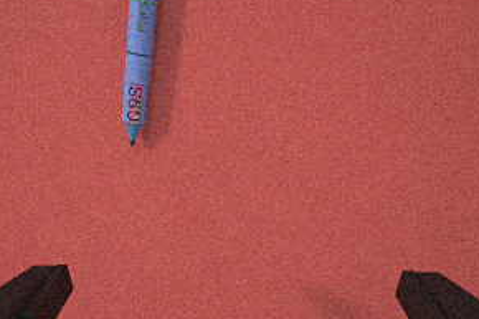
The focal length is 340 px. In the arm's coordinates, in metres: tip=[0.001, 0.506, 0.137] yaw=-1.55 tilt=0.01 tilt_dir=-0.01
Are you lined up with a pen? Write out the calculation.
Pen: at (142, 2)
Spot straight below the gripper: (233, 177)
Offset right in the picture: about -0.028 m
Offset up in the picture: about 0.061 m
Picture right, in the arm's axes = (cos(yaw), sin(yaw)) = (cos(-1.55), sin(-1.55)) = (0.021, -1.000)
Picture up, in the arm's axes = (-sin(yaw), cos(yaw)) = (1.000, 0.021)
Move = offset right * picture right + offset up * picture up = -0.028 * (0.021, -1.000) + 0.061 * (1.000, 0.021) = (0.060, 0.029) m
Goal = tip + move = (0.001, 0.506) + (0.060, 0.029) = (0.061, 0.535) m
Length of the move = sqrt(0.060^2 + 0.029^2) = 0.067 m
Lined up (within 0.02 m)? 0.067 >= 0.02, so no
